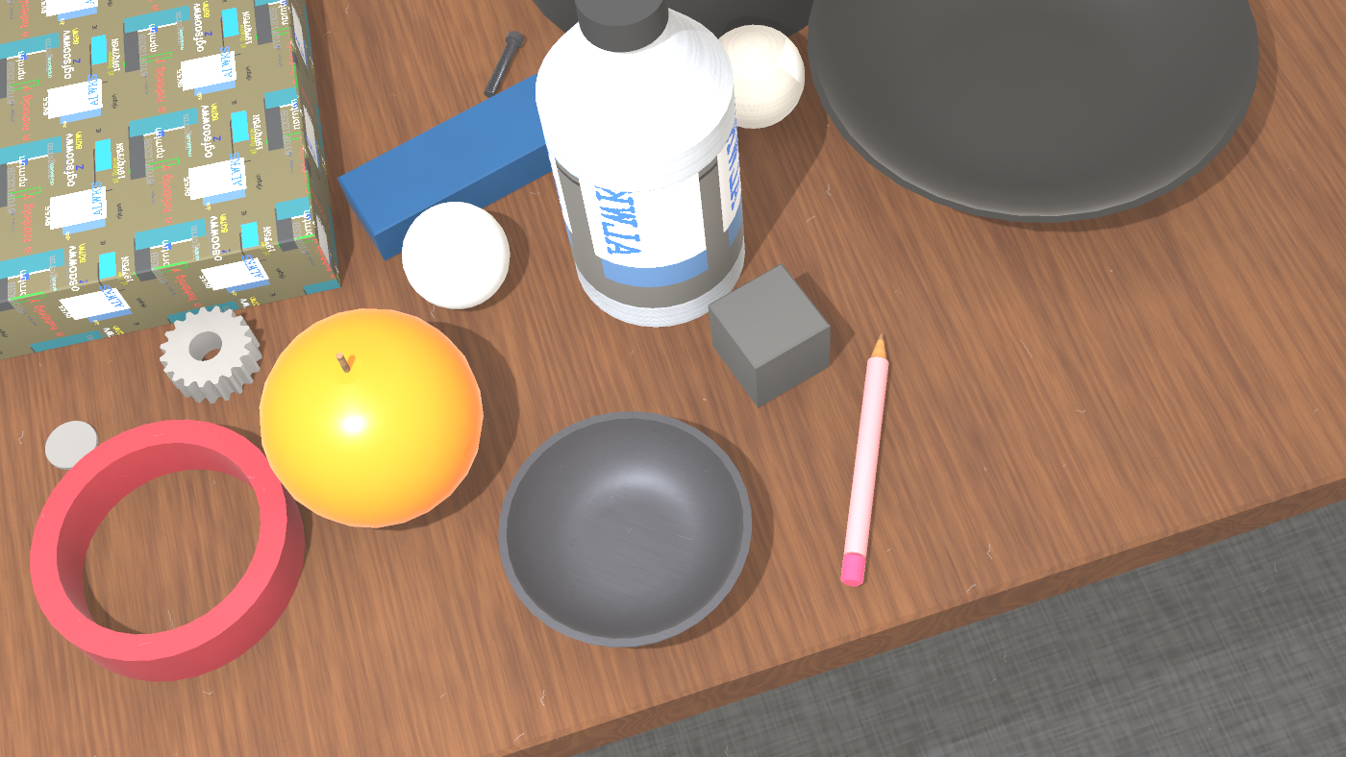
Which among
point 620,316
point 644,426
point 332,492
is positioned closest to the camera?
point 332,492

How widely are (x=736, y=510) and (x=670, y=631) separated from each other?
0.053m

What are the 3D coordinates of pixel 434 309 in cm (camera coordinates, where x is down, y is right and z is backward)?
(-2.8, -9.8, -65.9)

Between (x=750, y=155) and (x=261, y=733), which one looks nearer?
(x=261, y=733)

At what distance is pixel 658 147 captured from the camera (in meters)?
0.548

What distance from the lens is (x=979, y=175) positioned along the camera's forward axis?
2.178 ft

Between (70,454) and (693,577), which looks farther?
(70,454)

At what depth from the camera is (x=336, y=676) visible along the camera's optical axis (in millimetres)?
588

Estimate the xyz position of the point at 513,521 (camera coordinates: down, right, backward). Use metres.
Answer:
(0.052, -0.058, -0.589)

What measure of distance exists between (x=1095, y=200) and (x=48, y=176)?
16.59 inches

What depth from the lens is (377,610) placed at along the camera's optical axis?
0.599 meters

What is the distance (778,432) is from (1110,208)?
0.153 m

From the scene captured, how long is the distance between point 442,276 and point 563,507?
0.337ft

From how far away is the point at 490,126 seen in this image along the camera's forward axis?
67.5 cm

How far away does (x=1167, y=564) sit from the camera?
156.6 centimetres

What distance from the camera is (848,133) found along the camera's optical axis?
0.642 metres

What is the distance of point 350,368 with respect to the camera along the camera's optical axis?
22.13 inches

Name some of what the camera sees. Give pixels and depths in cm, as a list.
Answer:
- ball [763,74]: 65.5 cm
